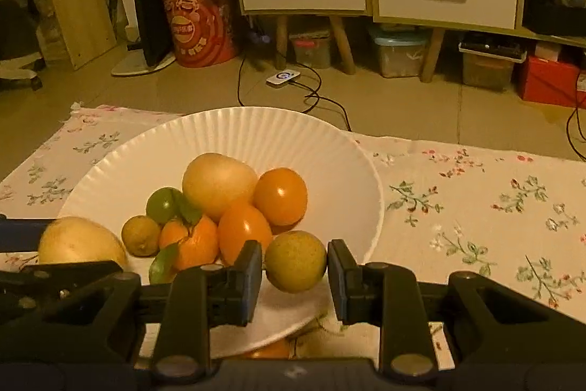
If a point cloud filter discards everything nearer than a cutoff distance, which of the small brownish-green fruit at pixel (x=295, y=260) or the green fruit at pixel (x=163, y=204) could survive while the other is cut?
the green fruit
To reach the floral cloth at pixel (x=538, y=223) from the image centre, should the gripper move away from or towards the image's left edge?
away from
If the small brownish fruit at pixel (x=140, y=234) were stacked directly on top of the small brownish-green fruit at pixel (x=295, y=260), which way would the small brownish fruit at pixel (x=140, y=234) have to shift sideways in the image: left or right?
right
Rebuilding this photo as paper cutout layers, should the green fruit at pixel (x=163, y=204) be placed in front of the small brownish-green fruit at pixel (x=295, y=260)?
no
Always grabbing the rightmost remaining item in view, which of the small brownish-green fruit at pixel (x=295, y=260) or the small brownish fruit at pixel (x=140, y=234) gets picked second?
the small brownish fruit
